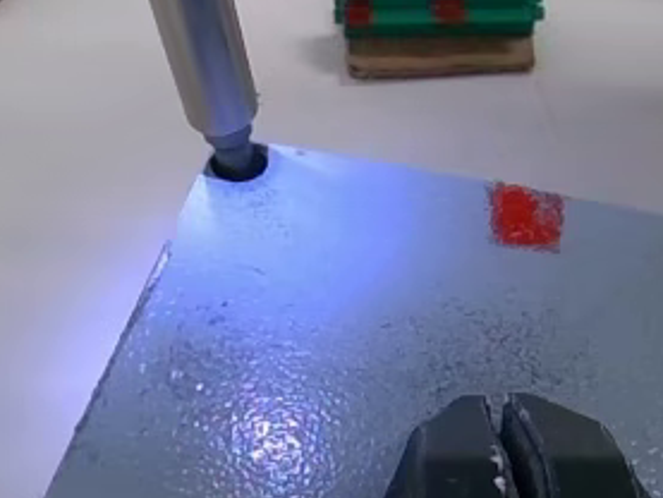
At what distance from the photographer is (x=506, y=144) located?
0.21 m

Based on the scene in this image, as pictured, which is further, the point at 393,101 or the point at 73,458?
the point at 393,101

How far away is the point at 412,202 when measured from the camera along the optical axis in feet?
0.41

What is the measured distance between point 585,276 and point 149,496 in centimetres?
5.8

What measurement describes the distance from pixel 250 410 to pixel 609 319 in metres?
0.04

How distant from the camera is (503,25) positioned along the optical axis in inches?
8.68

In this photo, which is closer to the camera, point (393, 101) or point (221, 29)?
point (221, 29)

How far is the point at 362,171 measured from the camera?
128mm

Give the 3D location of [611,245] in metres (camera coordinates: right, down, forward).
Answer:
(0.036, 0.000, 0.119)

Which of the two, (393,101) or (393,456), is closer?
(393,456)

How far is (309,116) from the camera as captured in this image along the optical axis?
215 millimetres

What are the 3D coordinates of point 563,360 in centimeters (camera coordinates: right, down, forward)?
(2.7, 1.3, 10.9)

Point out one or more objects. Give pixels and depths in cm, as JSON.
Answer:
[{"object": "lid", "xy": [338, 381], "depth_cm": 10.7}]

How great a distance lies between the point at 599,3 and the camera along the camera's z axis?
0.24 m

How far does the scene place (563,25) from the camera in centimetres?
23.4

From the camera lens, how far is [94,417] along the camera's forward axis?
104mm
